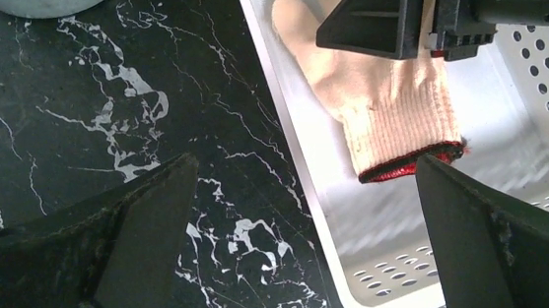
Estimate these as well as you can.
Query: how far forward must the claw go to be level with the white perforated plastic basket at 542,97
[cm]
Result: ~11.6 cm
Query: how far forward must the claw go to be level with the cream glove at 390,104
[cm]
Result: ~9.3 cm
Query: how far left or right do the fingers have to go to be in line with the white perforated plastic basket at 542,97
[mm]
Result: right: 177 mm
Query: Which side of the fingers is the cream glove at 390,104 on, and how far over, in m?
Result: right: 0.056 m
